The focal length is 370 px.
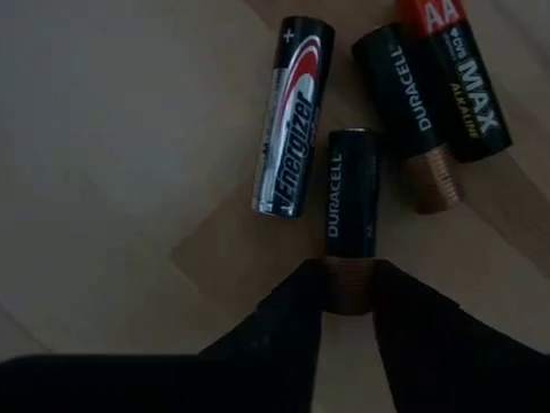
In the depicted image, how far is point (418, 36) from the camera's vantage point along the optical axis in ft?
0.301

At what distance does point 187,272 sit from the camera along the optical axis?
0.113m

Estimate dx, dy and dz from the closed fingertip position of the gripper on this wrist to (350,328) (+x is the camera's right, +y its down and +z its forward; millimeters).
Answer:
(2, 18, 4)

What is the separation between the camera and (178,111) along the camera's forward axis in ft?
0.353

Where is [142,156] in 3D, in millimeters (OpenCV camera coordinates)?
(-37, -14, 110)

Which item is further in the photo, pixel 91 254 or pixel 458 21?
pixel 91 254

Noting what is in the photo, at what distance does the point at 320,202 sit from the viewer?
0.354 feet

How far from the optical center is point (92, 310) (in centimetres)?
11.6

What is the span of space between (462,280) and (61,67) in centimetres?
13.0

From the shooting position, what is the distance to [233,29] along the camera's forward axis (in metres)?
0.104

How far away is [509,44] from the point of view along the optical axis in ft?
0.325

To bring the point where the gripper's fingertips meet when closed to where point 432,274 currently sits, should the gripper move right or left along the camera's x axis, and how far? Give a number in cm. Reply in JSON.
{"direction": "right", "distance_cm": 2.6}

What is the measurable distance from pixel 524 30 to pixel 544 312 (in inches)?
3.32

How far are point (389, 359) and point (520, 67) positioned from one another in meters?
0.088

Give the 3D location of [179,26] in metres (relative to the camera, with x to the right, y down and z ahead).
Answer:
(-0.026, -0.049, 0.105)

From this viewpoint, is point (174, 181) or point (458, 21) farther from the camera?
point (174, 181)

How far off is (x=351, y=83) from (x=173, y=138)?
5.2 centimetres

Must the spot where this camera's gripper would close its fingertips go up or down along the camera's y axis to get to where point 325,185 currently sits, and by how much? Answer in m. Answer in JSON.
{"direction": "up", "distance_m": 0.025}

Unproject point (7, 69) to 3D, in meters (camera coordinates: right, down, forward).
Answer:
(-0.073, -0.038, 0.109)

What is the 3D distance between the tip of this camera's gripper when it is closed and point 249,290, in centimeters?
3.0

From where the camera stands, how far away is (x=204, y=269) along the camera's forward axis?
0.112 m

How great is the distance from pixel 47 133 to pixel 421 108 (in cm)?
10.2

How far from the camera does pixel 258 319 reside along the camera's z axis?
0.068 metres

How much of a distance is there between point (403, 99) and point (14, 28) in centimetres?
10.6
